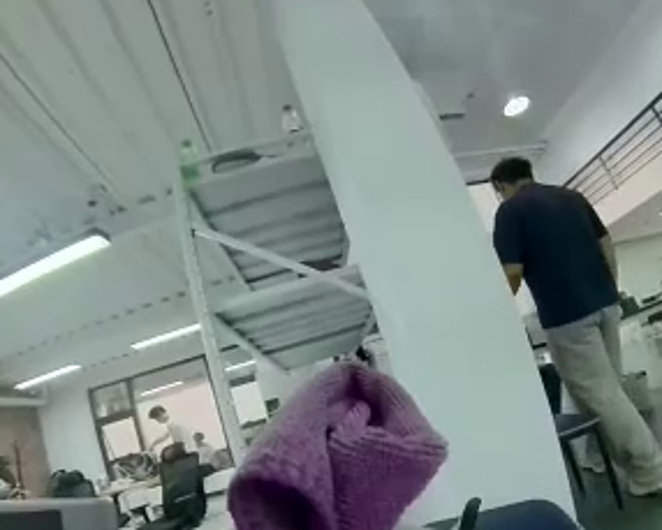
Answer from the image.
pixel column 596, row 267 distance from viewpoint	46.4 inches
pixel column 440, row 302 range from camera	26.4 inches
pixel column 376, row 269-the cloth at column 327, row 512 closer to camera	the cloth at column 327, row 512
